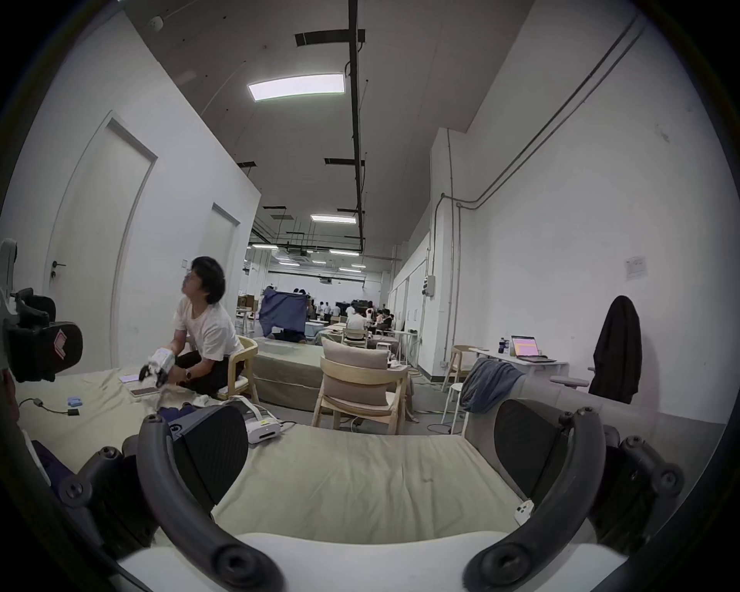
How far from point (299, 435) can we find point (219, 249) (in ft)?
10.464

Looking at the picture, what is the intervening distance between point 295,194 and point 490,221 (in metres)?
6.884

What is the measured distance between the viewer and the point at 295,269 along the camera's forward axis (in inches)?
312.17

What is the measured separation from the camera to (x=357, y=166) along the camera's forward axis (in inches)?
143.52

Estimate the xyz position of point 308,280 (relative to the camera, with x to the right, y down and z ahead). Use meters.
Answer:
(-2.299, -0.591, 7.904)

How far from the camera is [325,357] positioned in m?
1.282

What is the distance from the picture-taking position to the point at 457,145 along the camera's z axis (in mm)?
3791

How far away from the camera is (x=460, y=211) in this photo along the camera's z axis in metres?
3.646

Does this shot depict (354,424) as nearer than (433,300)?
Yes

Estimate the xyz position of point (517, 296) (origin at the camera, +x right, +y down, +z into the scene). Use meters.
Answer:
(1.810, 0.003, 2.301)

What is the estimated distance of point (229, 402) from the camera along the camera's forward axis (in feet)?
2.471

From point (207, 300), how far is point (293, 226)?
918.9cm

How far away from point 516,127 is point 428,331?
3738 millimetres

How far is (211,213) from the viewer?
8.016ft

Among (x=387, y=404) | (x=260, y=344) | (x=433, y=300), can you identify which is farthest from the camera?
(x=433, y=300)

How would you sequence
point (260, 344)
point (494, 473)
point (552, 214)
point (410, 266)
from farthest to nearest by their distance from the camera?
point (410, 266) > point (260, 344) > point (552, 214) > point (494, 473)

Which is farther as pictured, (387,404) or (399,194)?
(399,194)

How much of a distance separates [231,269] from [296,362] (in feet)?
7.695

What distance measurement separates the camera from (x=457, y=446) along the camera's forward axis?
748 mm

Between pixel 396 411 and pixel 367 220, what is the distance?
342.87 inches

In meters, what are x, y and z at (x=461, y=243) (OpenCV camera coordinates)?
(1.601, -0.932, 3.581)

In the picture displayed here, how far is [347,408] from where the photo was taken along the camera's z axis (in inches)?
48.43
